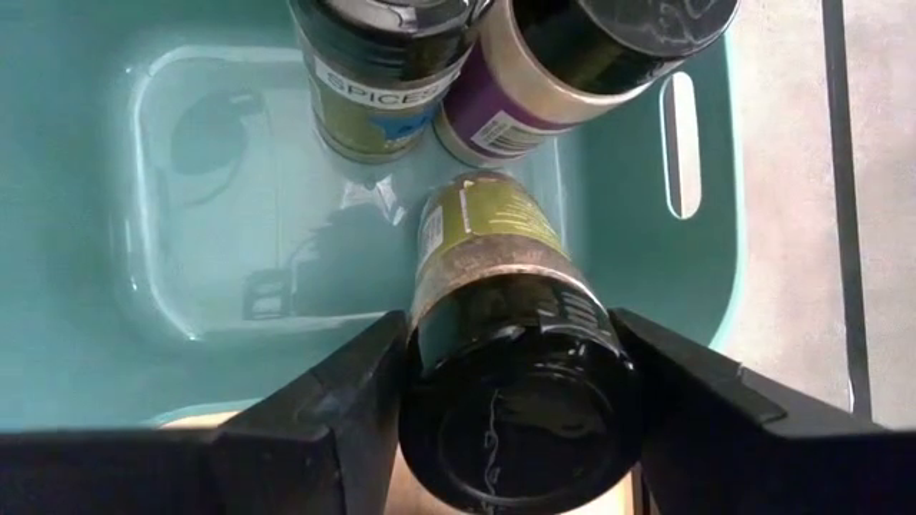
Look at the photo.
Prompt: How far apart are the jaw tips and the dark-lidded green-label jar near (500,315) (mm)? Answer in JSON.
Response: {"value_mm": 31}

